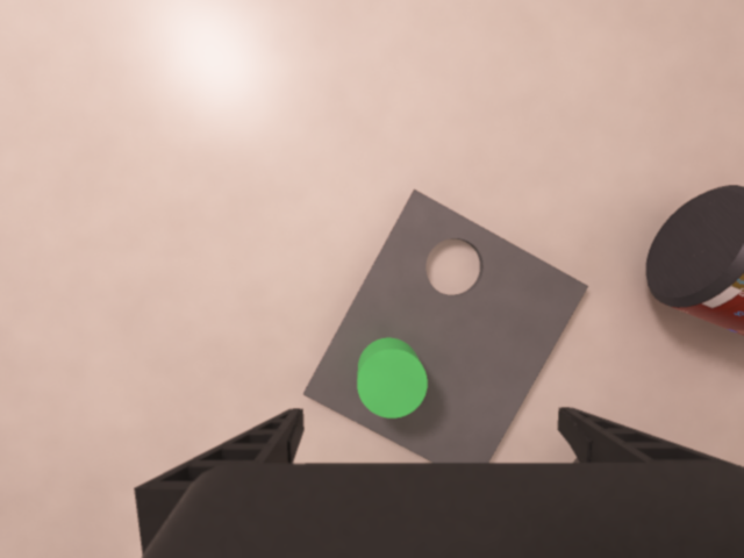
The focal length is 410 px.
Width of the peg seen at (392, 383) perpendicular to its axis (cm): 4.0
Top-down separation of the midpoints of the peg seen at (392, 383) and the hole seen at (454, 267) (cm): 7.7
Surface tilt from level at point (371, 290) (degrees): 0
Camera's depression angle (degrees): 87
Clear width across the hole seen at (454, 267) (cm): 3.7
